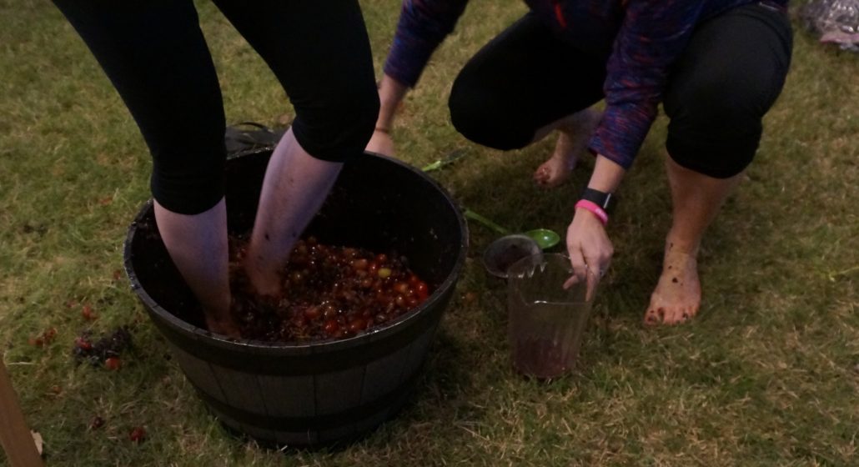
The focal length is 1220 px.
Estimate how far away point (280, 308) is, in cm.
190.6
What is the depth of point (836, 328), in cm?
205.9
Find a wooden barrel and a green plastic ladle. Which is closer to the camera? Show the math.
Wooden barrel: at (320, 368), depth ≈ 167.9 cm
Green plastic ladle: at (534, 234), depth ≈ 224.4 cm
Compare the depths: 167.9 < 224.4
Closer: wooden barrel
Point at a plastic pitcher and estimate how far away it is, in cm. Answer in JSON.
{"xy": [545, 315], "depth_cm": 191.0}
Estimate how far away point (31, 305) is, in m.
2.086
